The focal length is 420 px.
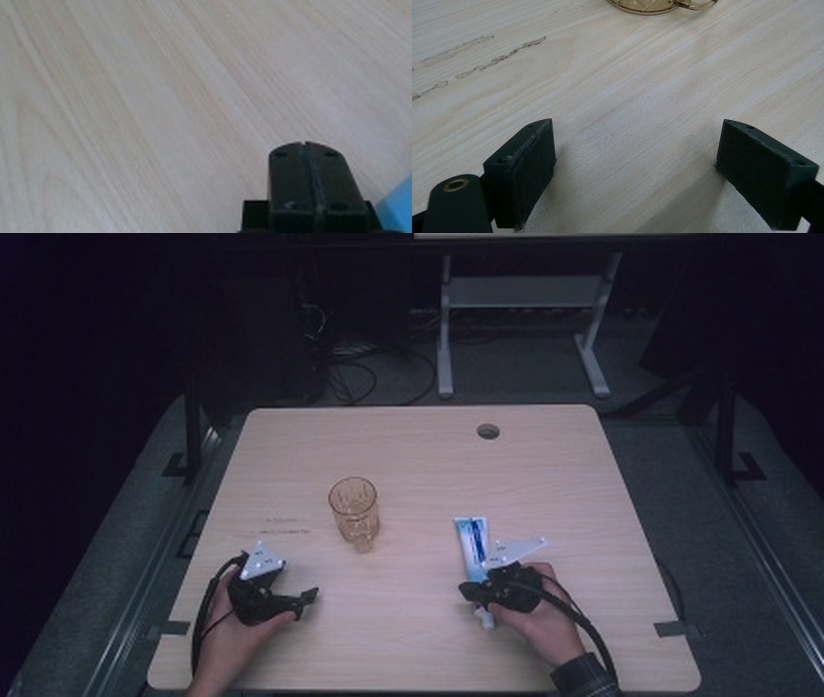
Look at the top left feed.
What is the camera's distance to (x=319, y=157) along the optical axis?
0.094m

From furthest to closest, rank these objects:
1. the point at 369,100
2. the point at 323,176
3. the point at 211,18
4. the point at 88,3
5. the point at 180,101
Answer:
the point at 88,3 → the point at 211,18 → the point at 180,101 → the point at 369,100 → the point at 323,176

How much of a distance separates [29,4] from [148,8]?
0.213ft

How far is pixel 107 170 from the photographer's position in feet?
0.515

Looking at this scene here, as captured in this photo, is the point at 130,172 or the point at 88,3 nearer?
the point at 130,172

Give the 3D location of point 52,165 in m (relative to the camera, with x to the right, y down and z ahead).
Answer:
(-0.057, 0.019, 0.165)

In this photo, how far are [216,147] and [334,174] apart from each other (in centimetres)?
7.0

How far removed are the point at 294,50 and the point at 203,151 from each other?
5.6 centimetres

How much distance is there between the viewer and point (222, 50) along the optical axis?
0.176 metres

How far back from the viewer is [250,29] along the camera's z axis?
0.178 metres

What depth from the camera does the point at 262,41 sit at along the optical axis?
17.3 cm

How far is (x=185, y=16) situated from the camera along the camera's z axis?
0.192 metres

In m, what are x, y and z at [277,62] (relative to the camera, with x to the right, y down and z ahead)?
(0.029, -0.022, 0.166)

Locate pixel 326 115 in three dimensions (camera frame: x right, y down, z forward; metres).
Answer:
(0.044, 0.000, 0.147)

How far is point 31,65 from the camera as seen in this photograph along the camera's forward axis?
0.649 feet

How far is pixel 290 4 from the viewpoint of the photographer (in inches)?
7.12

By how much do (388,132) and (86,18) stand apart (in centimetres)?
14.6

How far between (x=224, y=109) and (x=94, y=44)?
0.238ft

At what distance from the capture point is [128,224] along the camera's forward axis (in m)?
0.143

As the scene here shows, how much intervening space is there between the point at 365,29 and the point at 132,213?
0.114 m

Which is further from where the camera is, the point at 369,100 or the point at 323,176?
the point at 369,100

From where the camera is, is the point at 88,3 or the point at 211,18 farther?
the point at 88,3

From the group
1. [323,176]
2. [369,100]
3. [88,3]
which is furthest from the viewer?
[88,3]
